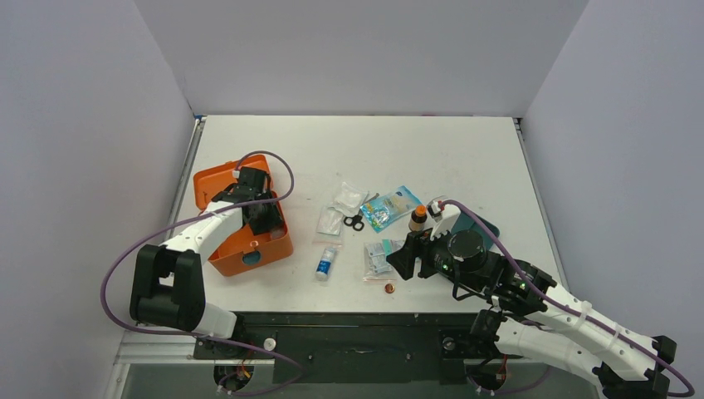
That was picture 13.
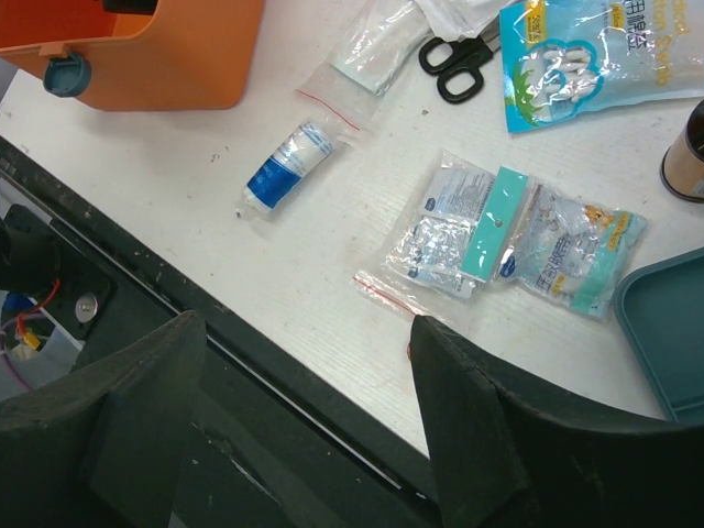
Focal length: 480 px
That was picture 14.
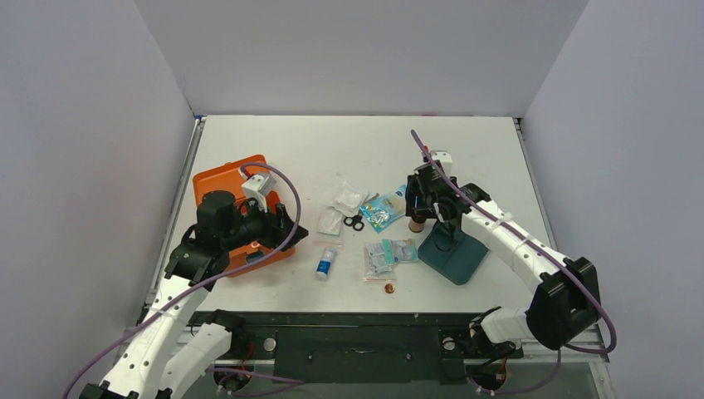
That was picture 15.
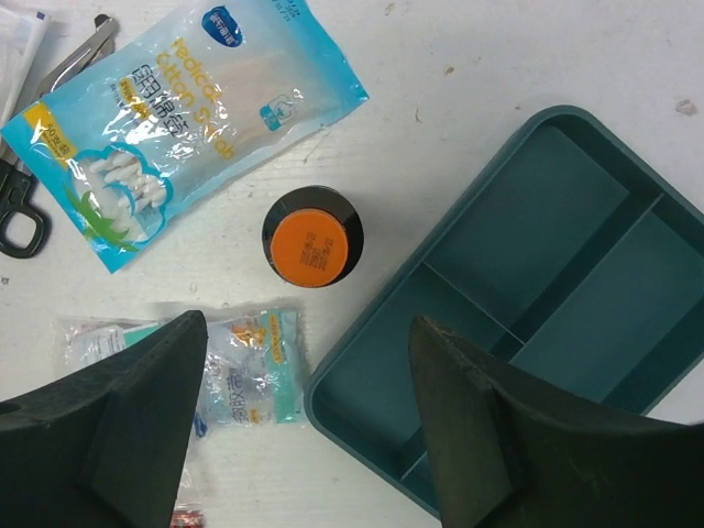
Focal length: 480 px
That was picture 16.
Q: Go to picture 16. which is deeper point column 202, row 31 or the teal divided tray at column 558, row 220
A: Looks like the teal divided tray at column 558, row 220.
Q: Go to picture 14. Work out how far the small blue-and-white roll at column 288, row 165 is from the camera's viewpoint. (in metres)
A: About 0.386 m from the camera.
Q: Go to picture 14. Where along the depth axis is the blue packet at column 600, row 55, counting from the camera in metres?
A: The depth is 0.326 m.
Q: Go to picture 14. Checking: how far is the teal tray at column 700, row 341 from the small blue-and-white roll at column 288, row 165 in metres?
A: Around 0.301 m.
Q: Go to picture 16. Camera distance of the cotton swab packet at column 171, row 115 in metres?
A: That's 0.233 m.
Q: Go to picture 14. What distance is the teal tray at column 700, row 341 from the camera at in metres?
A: Its depth is about 0.297 m.
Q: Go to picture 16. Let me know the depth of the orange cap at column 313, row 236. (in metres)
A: The depth is 0.174 m.
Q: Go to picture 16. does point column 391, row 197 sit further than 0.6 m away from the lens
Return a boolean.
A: False
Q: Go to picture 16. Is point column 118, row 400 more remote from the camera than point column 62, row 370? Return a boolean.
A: False
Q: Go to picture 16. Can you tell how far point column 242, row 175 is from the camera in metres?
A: It's roughly 0.263 m from the lens.
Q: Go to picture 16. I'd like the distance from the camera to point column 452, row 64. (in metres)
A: Roughly 0.261 m.
